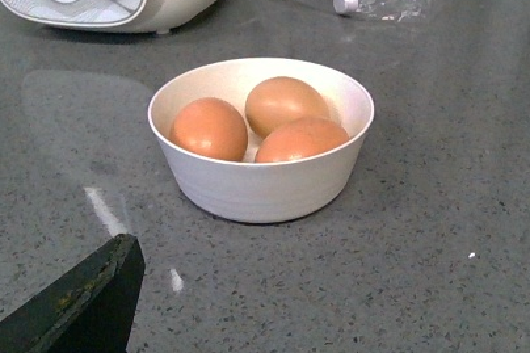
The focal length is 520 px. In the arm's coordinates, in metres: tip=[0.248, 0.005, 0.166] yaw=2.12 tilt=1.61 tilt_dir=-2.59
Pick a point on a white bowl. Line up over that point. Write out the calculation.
White bowl: pixel (255, 193)
Where the gripper would land: below the image
Gap right in the image ≈ -0.032 m
Gap up in the image ≈ 0.125 m
Image right, in the arm's axes = (cos(yaw), sin(yaw)) = (cos(2.12), sin(2.12)) = (-0.522, 0.853)
Image up, in the arm's axes = (-sin(yaw), cos(yaw)) = (-0.853, -0.522)
Move = gap right · image right + gap up · image up = -0.032 · (-0.522, 0.853) + 0.125 · (-0.853, -0.522) = (-0.090, -0.093) m
New position = tip + move = (0.248, 0.005) + (-0.090, -0.093) = (0.158, -0.088) m
Length of the move = √((-0.090)² + (-0.093)²) = 0.129 m
Lined up to begin with (within 0.02 m)? 0.129 ≥ 0.02, so no
